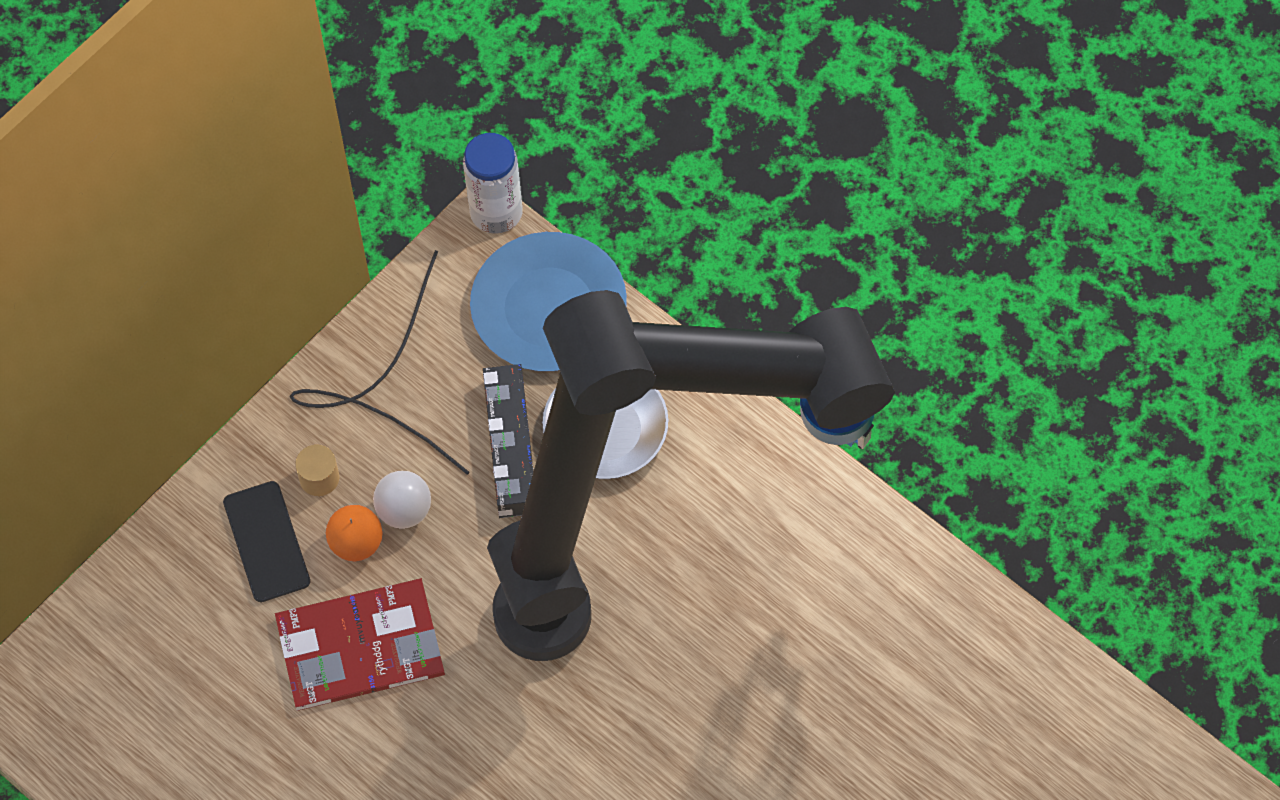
### the camera and the cylinder near (317, 470) more than 2 m apart?
(a) Yes
(b) No
a

### What's the camera depth reading for the phone near (266, 541)?
(a) 2.78 m
(b) 4.13 m
b

### What's the camera depth reading for pixel (427, 274)?
(a) 1.23 m
(b) 8.00 m
(c) 2.30 m
(d) 4.29 m
d

### So how far away from us is pixel (525, 151) in this picture?
(a) 5.14 m
(b) 11.06 m
a

### What is the distance between the camera and the ball near (402, 499)?
(a) 2.46 m
(b) 11.33 m
(c) 4.09 m
(d) 6.81 m
c

### As seen in the photo, which lies farther from the camera: the jar near (492, 183) or pixel (1172, 154)?
(a) pixel (1172, 154)
(b) the jar near (492, 183)
a

### Where along the depth axis is pixel (521, 383), counting from the camera?
(a) 4.18 m
(b) 0.91 m
(c) 2.51 m
(d) 1.51 m
a

### Report the depth value at pixel (437, 150).
(a) 1.58 m
(b) 5.14 m
(c) 9.29 m
(d) 2.85 m
b

